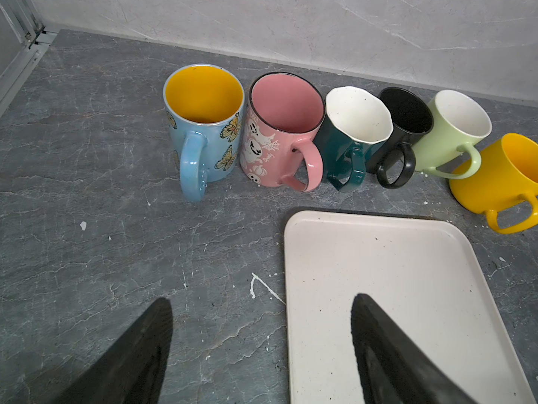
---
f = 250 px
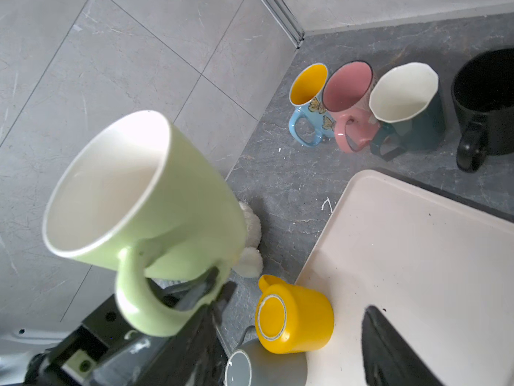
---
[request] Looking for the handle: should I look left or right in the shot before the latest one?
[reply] right
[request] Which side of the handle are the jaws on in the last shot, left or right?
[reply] left
